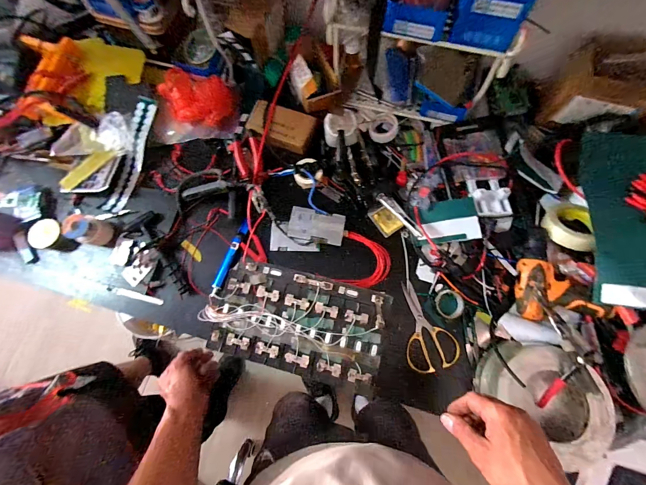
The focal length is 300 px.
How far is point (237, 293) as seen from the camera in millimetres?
562

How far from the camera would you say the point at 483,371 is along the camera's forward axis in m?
0.58

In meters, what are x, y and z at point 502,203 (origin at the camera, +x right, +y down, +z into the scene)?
(0.391, -0.084, 0.653)

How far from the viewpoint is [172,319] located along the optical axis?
2.210ft

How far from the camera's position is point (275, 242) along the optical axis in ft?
2.22

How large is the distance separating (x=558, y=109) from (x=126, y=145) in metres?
0.98

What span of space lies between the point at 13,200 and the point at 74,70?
340 mm

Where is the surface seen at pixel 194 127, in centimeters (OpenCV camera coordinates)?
(-31.9, -28.5, 74.5)

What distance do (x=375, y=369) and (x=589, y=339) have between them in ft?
1.46

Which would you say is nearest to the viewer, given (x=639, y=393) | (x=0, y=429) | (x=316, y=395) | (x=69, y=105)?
(x=0, y=429)

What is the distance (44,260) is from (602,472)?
48.88 inches

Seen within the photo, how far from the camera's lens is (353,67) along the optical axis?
720mm

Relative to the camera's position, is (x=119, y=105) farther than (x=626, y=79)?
Yes

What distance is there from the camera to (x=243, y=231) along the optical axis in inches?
26.85

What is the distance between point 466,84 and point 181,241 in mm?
742

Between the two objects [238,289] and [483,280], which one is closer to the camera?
[238,289]

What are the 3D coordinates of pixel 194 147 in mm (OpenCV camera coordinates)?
(-319, -235, 743)

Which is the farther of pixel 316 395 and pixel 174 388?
pixel 316 395

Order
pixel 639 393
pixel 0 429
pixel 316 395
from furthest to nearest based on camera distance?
pixel 316 395 → pixel 639 393 → pixel 0 429

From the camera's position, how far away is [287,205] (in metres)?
0.74

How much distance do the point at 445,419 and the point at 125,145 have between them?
2.756 feet

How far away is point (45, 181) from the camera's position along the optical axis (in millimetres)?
750

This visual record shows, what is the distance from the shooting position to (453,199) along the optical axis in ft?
2.15
